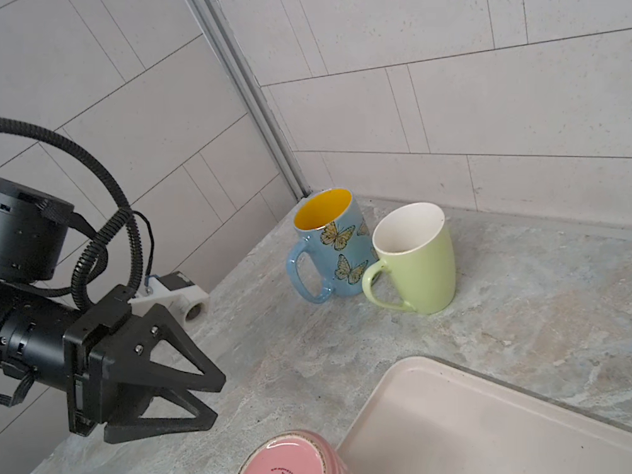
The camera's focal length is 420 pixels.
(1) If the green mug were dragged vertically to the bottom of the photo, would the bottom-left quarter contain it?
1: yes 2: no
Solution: 2
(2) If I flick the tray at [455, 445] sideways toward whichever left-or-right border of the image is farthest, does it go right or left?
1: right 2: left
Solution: 2
